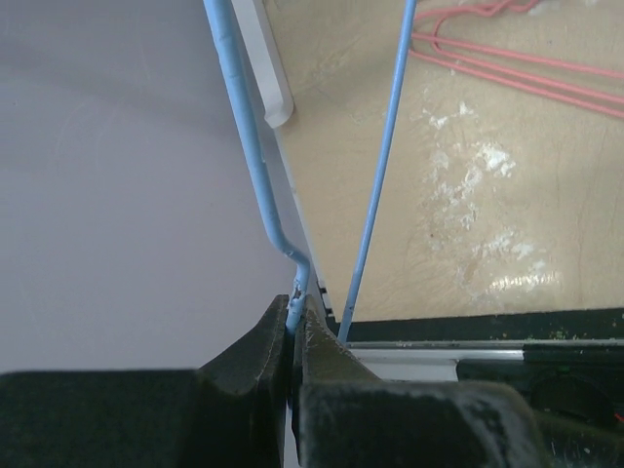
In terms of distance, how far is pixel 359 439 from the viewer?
0.098ft

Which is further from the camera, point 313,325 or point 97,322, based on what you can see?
point 97,322

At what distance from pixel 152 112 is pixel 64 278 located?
0.622 ft

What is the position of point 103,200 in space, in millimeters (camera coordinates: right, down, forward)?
(-195, -34, 344)

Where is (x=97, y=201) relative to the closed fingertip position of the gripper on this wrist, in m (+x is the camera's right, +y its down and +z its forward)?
(-0.190, -0.057, 0.191)

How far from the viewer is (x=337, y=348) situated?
0.292 ft

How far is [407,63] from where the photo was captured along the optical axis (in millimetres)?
366

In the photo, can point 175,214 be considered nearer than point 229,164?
Yes

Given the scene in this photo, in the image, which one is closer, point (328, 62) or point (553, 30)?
point (553, 30)

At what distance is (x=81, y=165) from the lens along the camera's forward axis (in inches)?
13.16

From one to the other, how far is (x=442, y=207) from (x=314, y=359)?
33.1cm

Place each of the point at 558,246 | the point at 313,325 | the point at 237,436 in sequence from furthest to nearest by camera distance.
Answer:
the point at 558,246, the point at 313,325, the point at 237,436

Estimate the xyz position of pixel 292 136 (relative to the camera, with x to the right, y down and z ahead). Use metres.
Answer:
(-0.029, -0.124, 0.464)

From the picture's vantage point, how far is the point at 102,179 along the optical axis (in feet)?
1.14

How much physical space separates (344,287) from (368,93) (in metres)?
0.23

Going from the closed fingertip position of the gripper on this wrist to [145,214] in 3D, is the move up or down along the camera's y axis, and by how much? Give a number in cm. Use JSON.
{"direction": "up", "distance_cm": 4.7}

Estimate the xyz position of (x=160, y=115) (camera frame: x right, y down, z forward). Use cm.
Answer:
(-16.7, -13.0, 40.3)

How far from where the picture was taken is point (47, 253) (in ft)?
0.99

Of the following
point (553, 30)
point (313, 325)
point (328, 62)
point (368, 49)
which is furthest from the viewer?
point (328, 62)

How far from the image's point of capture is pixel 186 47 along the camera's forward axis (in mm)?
441

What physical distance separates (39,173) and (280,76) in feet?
0.86

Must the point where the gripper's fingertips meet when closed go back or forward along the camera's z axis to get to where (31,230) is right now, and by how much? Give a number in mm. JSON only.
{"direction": "forward", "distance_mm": 149}

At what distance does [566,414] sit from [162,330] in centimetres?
35.2

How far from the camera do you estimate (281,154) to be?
0.49m

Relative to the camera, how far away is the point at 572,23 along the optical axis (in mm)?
289

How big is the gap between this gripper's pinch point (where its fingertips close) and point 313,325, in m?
0.04

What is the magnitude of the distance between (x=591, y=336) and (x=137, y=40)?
1.755ft
